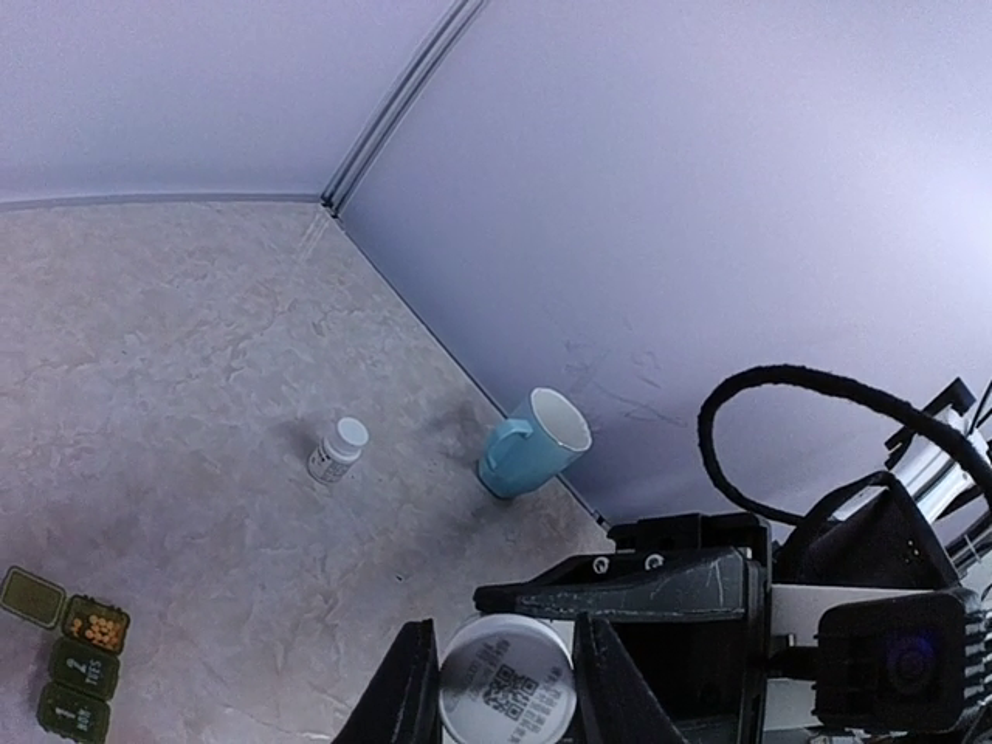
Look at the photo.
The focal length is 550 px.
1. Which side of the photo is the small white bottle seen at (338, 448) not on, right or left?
Right
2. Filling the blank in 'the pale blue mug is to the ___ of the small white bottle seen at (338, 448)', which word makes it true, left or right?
Right
